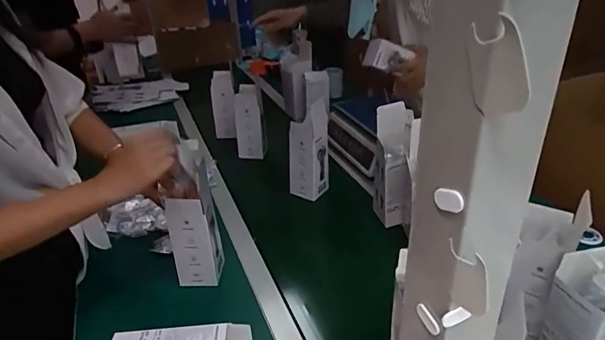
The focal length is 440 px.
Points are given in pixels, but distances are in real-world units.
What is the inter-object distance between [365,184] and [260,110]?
341mm

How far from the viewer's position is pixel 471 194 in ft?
0.610

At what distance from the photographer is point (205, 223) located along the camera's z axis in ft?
2.361

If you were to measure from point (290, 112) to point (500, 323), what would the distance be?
112.9cm

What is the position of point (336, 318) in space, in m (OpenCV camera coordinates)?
(0.075, 0.329, 0.968)

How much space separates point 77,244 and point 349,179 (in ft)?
1.984

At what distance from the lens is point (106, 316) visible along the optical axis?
30.91 inches

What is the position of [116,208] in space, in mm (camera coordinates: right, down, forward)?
(-408, 85, 960)

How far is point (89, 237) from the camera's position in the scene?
758 millimetres

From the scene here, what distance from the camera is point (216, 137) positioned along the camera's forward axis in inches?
53.96

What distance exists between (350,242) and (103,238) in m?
0.518

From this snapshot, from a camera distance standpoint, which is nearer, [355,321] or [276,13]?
[355,321]

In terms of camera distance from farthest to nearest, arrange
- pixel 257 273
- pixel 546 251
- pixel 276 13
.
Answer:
pixel 276 13 > pixel 257 273 > pixel 546 251

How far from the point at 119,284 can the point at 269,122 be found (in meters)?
0.537

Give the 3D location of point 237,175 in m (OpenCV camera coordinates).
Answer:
(-0.192, 0.017, 1.292)

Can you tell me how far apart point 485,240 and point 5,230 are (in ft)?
1.819

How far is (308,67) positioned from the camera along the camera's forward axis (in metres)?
1.330

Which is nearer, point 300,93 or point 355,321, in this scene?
point 355,321

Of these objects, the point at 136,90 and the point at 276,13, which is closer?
the point at 276,13

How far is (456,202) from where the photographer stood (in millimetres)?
193

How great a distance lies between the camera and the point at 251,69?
2036 millimetres

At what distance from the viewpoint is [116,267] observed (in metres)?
0.812

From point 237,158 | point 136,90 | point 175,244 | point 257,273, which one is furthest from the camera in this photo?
point 136,90
